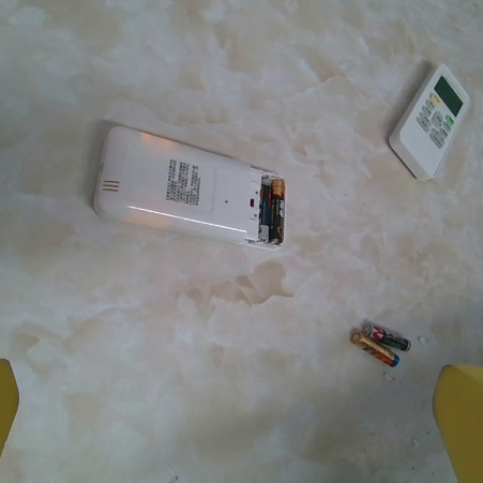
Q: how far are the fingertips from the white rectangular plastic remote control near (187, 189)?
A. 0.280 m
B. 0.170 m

B

